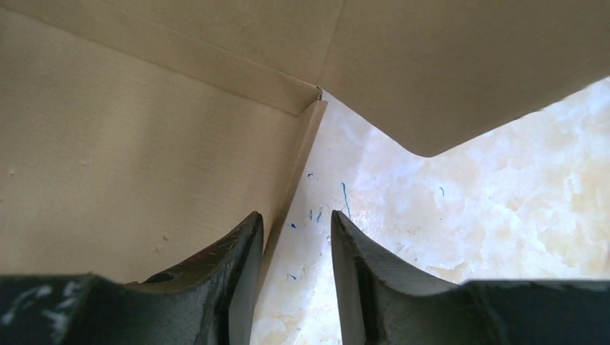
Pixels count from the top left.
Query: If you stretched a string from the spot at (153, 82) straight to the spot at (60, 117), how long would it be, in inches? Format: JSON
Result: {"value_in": 2.5}
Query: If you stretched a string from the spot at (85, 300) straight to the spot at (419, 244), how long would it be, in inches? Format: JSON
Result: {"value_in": 8.2}
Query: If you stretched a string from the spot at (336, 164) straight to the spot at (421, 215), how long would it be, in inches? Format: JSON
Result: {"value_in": 2.7}
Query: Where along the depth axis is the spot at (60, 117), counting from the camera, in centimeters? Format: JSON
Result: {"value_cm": 19.7}
